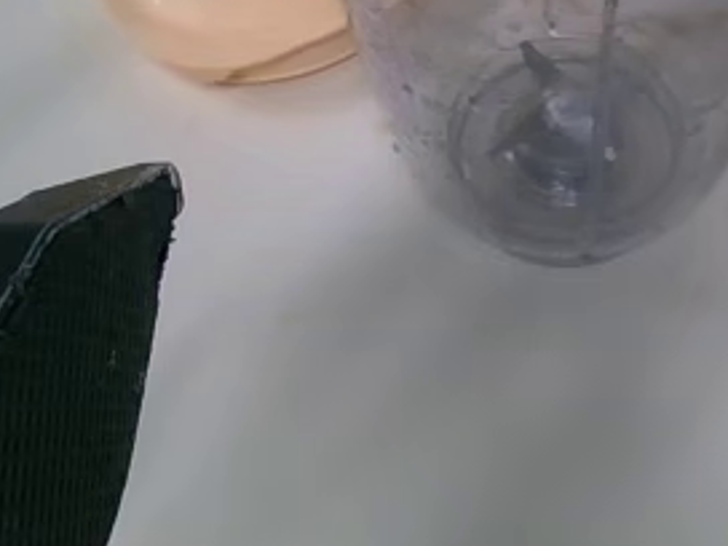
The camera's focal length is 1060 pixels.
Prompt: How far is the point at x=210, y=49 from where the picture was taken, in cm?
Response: 36.2 centimetres

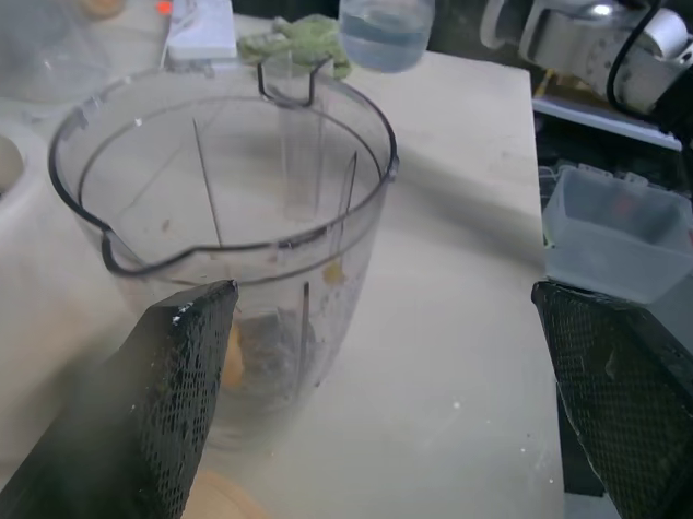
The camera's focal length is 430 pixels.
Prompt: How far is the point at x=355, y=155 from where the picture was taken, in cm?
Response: 20.1 centimetres

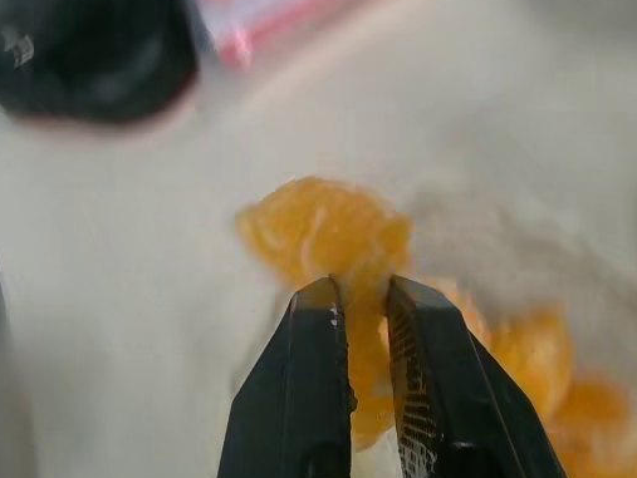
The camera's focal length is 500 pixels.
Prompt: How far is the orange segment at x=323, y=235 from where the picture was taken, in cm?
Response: 11.0 centimetres

